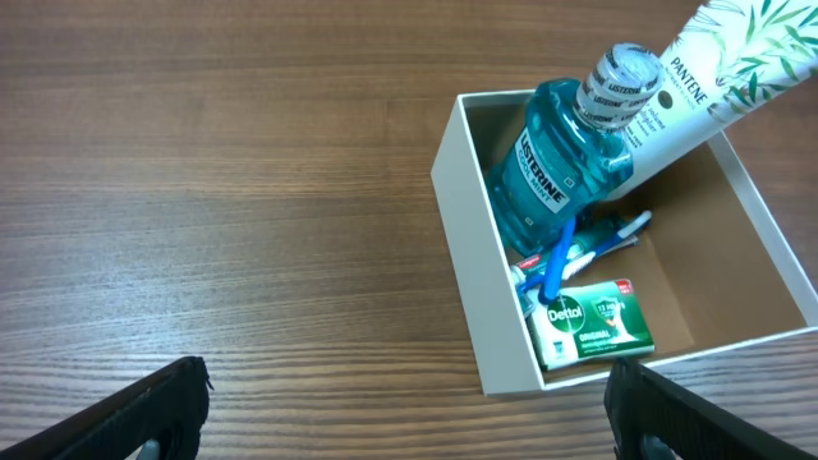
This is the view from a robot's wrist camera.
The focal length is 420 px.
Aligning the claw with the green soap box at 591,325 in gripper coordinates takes 13 cm right and 12 cm down.
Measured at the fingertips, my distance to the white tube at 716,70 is 25 cm.
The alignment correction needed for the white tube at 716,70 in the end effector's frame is 17 cm right and 5 cm up.
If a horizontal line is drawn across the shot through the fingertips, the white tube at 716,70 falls above it.
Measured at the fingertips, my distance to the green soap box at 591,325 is 24 cm.
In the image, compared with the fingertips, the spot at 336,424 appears lower.
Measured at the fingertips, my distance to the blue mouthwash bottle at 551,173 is 19 cm.
